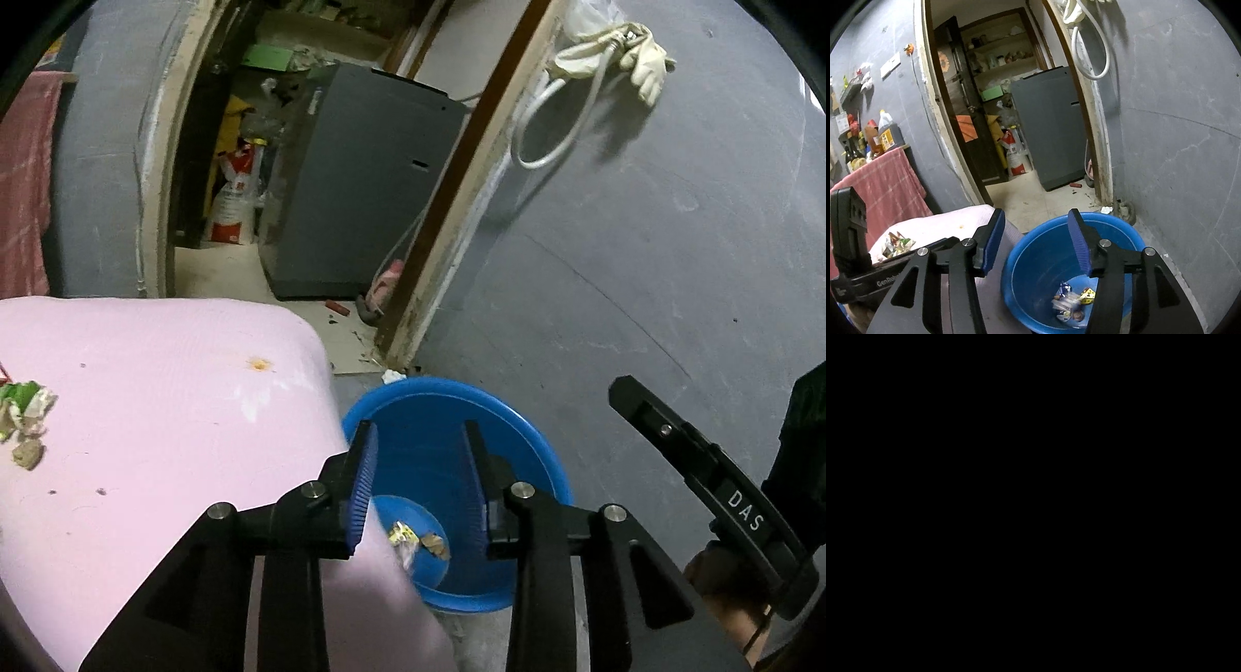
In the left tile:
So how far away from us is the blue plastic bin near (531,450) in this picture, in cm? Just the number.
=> 36.5
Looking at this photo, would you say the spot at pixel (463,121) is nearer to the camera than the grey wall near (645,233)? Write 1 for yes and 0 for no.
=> 0
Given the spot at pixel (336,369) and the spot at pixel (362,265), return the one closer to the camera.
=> spot at pixel (336,369)
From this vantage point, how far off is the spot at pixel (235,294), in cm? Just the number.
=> 102.0
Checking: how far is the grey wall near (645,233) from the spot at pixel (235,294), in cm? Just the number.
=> 124.1
